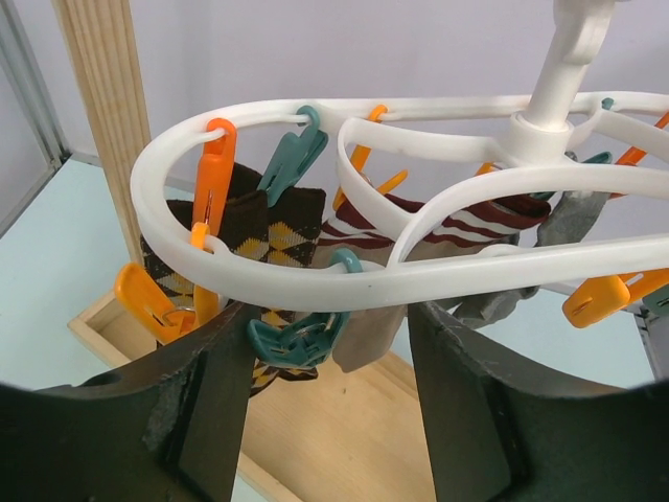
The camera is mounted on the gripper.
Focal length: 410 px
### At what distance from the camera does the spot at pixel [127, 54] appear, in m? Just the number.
0.311

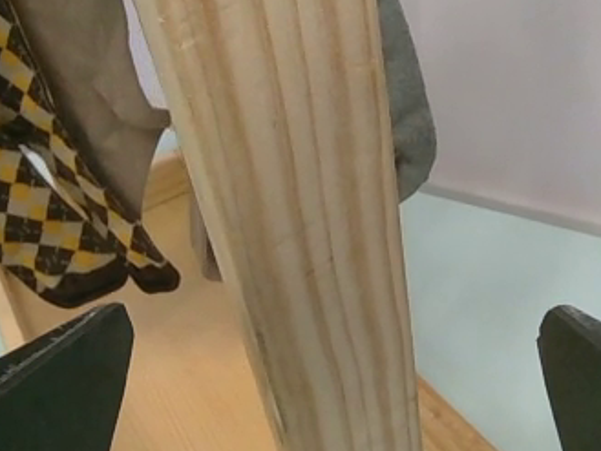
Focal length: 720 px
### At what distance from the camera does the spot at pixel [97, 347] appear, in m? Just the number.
0.132

